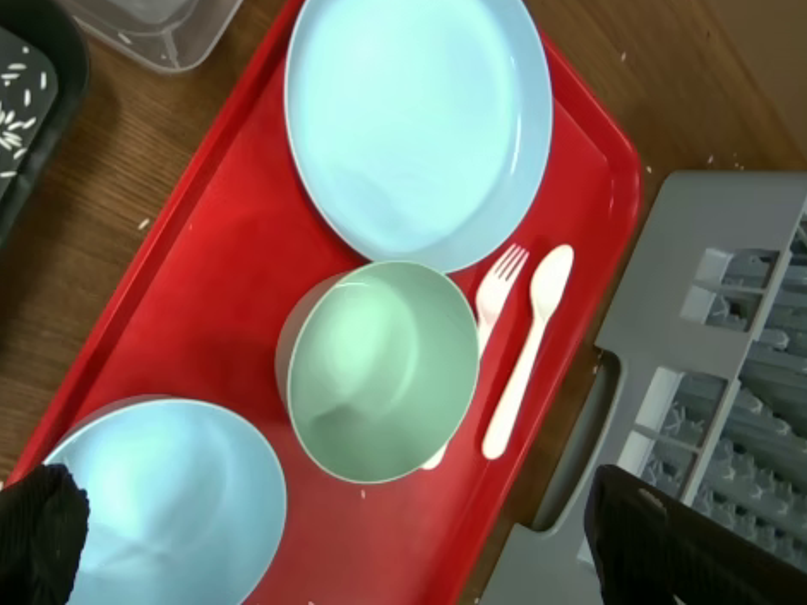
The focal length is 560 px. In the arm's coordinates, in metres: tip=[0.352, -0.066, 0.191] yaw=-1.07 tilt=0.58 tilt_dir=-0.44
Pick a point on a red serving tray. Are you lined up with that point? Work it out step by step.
Red serving tray: pixel (382, 542)
Spot straight below the gripper: (140, 319)
Gap right in the image: about 0.146 m
Gap up in the image: about -0.160 m
Image right, in the arm's axes = (cos(yaw), sin(yaw)) = (cos(-1.07), sin(-1.07)) = (0.480, -0.877)
Image up, in the arm's axes = (-sin(yaw), cos(yaw)) = (0.877, 0.480)
Move = gap right * image right + gap up * image up = 0.146 * (0.480, -0.877) + (-0.160) * (0.877, 0.480) = (-0.070, -0.205) m
Target = tip + move = (0.352, -0.066) + (-0.070, -0.205) = (0.282, -0.271) m
Distance to move = sqrt((-0.070)^2 + (-0.205)^2) = 0.217 m
Lined up (within 0.02 m)? 0.217 >= 0.02, so no
